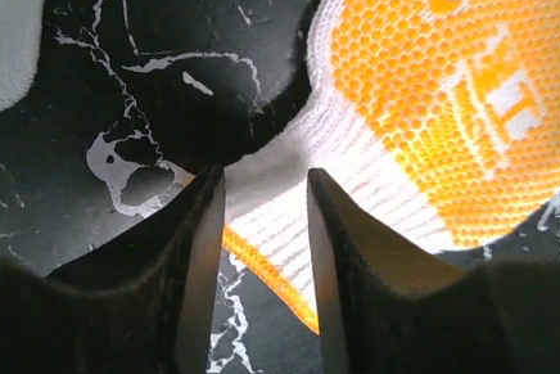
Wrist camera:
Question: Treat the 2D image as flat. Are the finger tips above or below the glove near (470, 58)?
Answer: Below

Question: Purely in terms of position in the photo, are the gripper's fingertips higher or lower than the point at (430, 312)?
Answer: Higher

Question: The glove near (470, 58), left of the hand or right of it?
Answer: Right

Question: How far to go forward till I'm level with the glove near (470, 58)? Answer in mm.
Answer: About 39 mm

